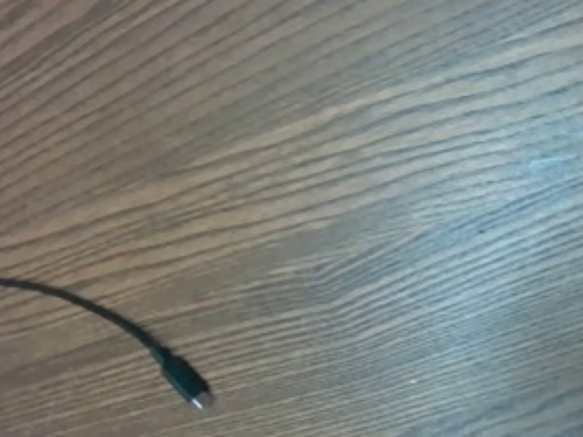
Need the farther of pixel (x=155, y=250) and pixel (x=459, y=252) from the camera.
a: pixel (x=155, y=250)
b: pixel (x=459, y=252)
a
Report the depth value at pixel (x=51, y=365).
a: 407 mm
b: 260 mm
a
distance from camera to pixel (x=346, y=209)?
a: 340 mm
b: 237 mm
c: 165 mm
a
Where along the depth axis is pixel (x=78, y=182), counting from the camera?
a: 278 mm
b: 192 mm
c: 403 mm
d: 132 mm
c
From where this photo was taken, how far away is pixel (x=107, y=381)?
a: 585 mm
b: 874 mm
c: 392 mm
c
